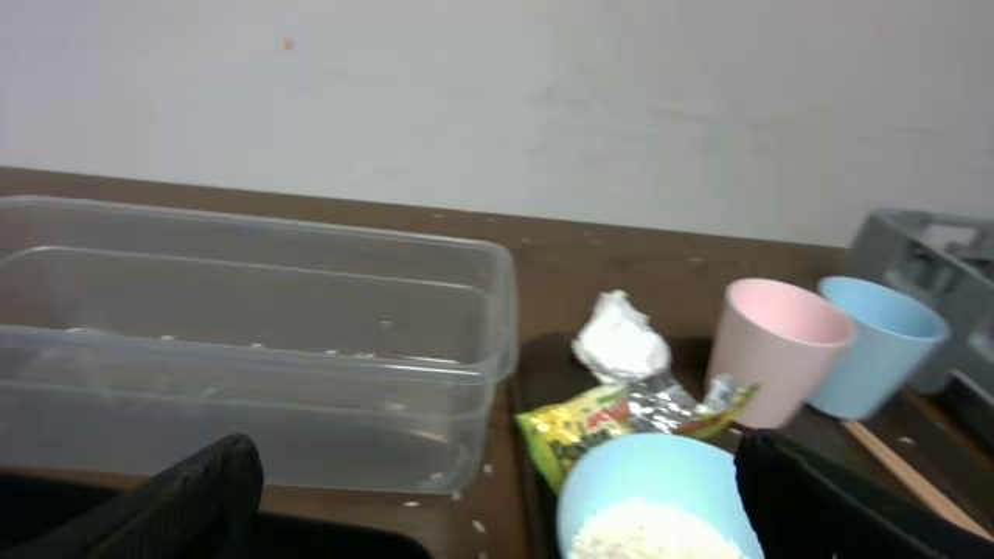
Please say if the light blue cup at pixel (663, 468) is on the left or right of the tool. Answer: right
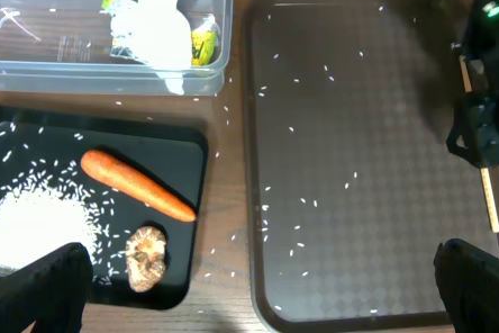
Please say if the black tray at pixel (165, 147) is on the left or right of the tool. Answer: left
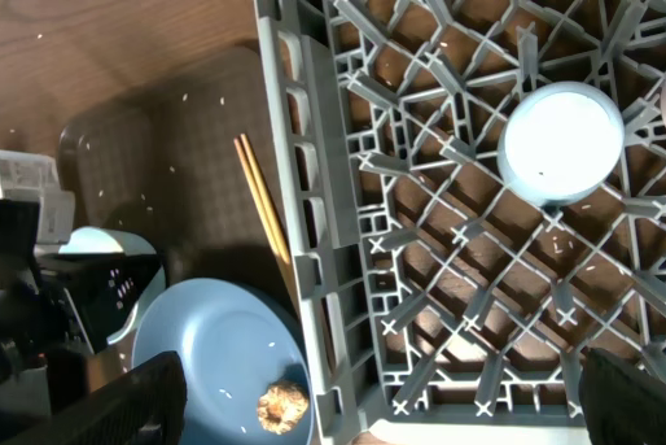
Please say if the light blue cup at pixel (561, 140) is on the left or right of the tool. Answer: right
